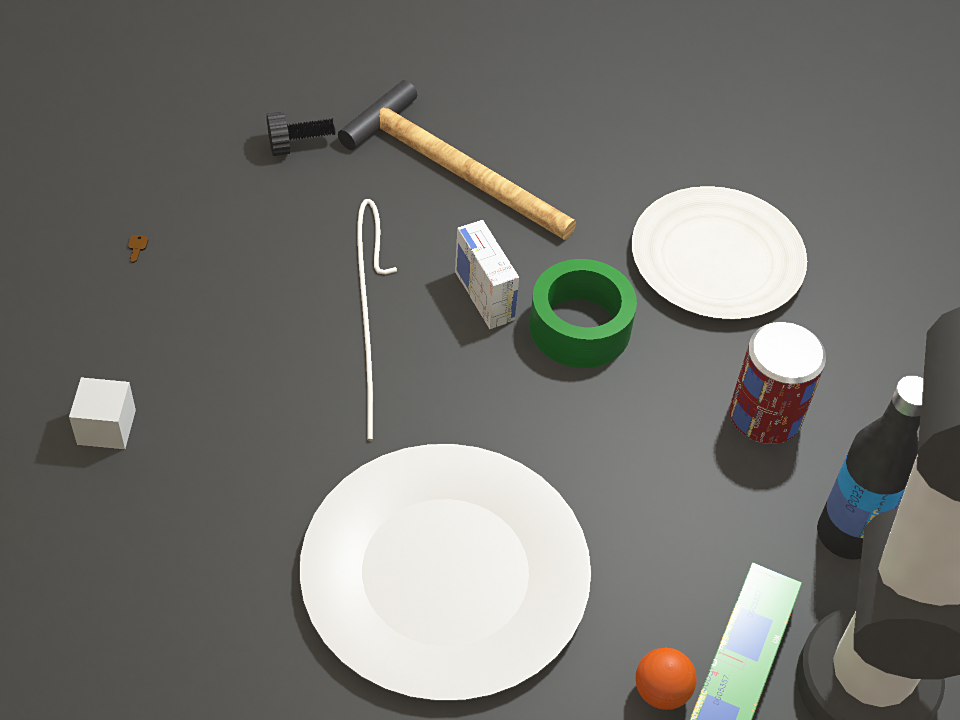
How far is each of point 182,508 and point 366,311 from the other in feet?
0.957

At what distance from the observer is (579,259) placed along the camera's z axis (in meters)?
1.571

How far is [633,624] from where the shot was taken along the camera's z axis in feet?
4.498

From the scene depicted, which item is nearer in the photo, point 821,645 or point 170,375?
point 821,645

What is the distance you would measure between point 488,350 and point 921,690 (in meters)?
0.538

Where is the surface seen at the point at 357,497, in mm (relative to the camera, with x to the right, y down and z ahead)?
(-116, 130, 1424)

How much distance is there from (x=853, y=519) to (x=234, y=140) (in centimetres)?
81.4

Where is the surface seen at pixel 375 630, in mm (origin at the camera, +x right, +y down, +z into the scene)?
(-93, 242, 1346)

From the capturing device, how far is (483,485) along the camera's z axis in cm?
144.2

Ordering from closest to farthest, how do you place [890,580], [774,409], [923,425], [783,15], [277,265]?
[923,425]
[890,580]
[774,409]
[277,265]
[783,15]

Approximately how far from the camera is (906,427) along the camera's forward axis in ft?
4.184

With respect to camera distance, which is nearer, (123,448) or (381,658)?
(381,658)

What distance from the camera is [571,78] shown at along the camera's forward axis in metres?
1.809

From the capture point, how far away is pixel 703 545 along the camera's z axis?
1425mm

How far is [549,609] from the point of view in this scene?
1364mm

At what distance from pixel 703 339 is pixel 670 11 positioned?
524mm

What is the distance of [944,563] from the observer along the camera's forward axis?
1.105 meters
